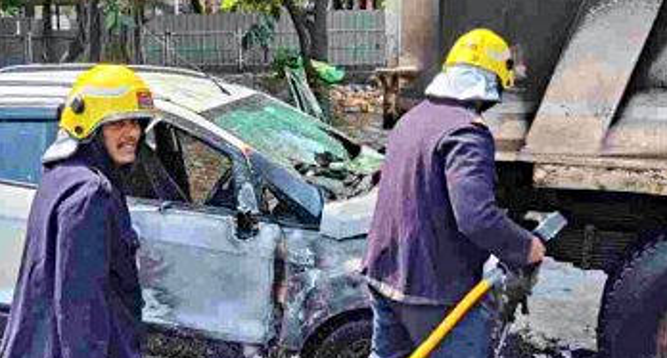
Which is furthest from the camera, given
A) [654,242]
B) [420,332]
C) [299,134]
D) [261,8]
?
[261,8]

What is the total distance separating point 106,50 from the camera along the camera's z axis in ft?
38.8

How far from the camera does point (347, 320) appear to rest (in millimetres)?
4641

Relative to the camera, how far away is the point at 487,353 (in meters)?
3.88

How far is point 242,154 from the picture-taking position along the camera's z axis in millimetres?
4772

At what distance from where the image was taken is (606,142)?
443 centimetres

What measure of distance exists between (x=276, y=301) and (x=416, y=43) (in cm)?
133

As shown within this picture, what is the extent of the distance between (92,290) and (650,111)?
2600 mm

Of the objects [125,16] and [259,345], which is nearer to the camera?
[259,345]

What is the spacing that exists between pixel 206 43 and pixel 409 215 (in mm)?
21200

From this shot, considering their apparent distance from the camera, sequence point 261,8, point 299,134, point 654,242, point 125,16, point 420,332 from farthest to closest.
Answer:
point 261,8 > point 125,16 > point 299,134 > point 654,242 > point 420,332

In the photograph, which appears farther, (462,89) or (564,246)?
(564,246)

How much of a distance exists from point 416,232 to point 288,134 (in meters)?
1.67

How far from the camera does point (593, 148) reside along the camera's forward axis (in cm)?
443

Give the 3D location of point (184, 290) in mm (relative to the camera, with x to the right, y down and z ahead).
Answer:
(-693, 517, 4777)

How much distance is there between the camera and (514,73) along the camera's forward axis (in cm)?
456

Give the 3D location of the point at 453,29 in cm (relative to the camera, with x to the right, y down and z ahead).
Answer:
(53, -67, 461)

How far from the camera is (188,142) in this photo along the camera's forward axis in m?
5.18

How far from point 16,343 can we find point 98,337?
1.04ft

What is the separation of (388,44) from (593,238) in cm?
129

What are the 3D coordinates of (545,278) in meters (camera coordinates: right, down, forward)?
(1.46, 0.68, 7.28)

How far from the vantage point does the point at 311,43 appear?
18378mm
